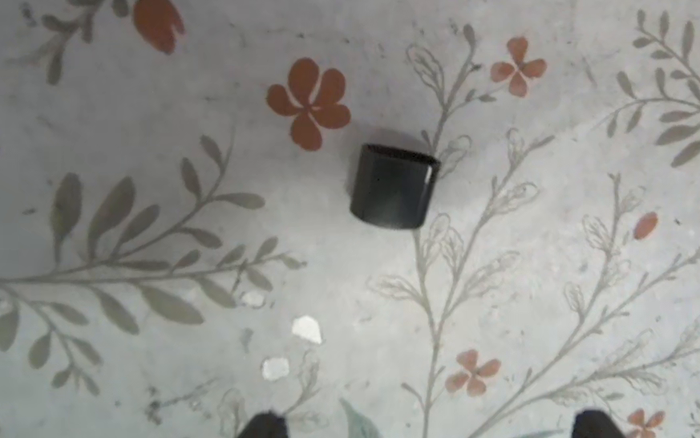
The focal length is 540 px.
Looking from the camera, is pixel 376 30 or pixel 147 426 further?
pixel 147 426

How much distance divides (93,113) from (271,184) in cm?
3.6

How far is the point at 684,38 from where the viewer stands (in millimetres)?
115

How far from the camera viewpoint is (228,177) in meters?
0.122

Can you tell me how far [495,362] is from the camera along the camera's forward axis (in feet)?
0.491

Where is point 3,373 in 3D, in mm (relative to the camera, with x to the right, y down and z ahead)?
(-72, 29, 136)

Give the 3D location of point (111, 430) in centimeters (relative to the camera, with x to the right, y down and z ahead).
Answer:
(-5.3, 4.4, 14.5)

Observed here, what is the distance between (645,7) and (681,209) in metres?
0.055

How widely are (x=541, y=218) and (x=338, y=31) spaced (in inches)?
2.64

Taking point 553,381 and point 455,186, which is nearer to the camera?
point 455,186

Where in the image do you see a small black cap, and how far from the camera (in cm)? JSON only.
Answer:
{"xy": [394, 185], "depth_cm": 11.7}

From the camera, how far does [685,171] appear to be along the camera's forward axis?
131mm

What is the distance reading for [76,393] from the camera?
0.459ft

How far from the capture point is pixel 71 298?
13.0cm

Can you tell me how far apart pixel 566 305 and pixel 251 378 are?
8.3 centimetres

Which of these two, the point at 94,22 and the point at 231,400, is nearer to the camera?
the point at 94,22

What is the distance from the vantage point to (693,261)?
14.4cm

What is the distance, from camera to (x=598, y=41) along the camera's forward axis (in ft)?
0.376
